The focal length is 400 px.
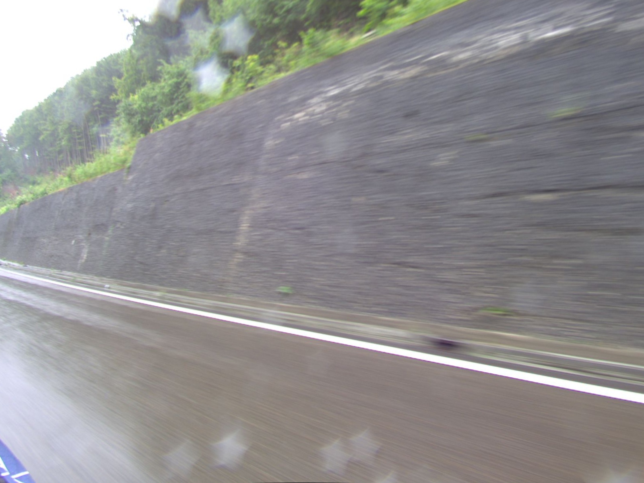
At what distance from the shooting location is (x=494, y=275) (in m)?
6.48

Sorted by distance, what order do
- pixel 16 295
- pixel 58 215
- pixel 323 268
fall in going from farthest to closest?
1. pixel 58 215
2. pixel 16 295
3. pixel 323 268

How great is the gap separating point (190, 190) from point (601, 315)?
11.7 metres

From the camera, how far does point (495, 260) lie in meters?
6.50

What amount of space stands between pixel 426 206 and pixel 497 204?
128cm

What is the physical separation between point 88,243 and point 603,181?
2012cm

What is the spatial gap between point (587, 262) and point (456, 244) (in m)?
1.91

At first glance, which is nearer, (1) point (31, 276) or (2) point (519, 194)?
(2) point (519, 194)

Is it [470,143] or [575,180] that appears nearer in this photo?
[575,180]

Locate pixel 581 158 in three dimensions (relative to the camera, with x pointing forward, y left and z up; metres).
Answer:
(6.14, -3.85, 1.20)

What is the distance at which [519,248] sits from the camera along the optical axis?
6365 mm

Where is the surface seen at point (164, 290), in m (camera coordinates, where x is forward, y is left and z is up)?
(12.59, 5.03, -1.52)

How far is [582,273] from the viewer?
19.0 ft

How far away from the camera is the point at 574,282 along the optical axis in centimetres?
584

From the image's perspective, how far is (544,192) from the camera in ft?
20.9

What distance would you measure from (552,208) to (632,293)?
1.50 m

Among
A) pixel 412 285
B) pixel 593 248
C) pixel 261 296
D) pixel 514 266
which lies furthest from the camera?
pixel 261 296

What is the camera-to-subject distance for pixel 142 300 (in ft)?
35.8

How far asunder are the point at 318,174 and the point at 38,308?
746cm

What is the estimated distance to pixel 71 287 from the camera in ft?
47.2

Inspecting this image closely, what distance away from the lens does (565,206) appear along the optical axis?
6122 mm

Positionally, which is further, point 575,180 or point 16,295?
point 16,295

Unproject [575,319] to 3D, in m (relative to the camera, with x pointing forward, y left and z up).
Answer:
(5.63, -3.45, -1.04)
